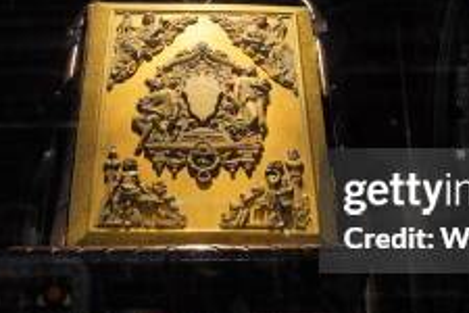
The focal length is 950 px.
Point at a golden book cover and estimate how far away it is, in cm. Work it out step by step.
Pixel: (199, 128)
Opposite edges: (71, 203), (317, 55)
Span in the image = sqrt((317 - 71)**2 + (203 - 55)**2) = 287 px
Actual span ~ 47.5 cm
Distance from the camera = focal length * actual span / span in the image = 950 * 47.5 / 287 = 157.2 cm
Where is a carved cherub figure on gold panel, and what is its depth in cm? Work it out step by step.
Pixel: (136, 199)
Opposite edges: (103, 170), (184, 226)
Span in the image = sqrt((184 - 103)**2 + (226 - 170)**2) = 98 px
Actual span ~ 15.8 cm
Distance from the camera = focal length * actual span / span in the image = 950 * 15.8 / 98 = 153.2 cm
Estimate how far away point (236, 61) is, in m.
1.624
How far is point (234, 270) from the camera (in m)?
1.466
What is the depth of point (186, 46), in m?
1.627
